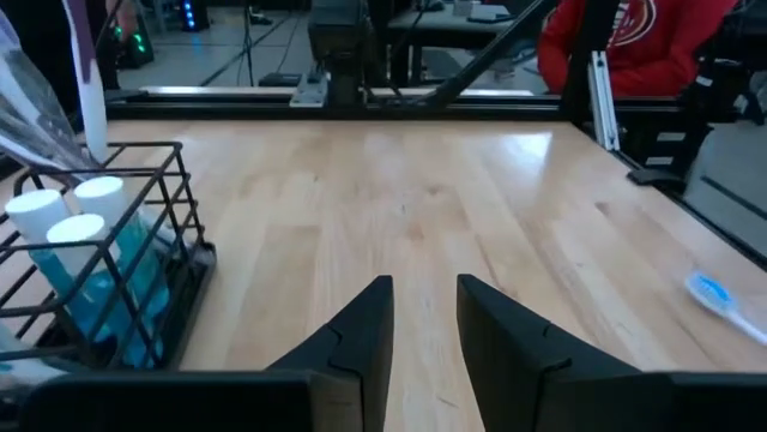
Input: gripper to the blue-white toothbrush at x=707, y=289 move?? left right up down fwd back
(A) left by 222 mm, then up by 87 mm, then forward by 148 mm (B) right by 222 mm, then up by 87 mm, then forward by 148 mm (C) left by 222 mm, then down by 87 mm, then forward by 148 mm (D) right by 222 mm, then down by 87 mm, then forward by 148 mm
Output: (D) right by 222 mm, then down by 87 mm, then forward by 148 mm
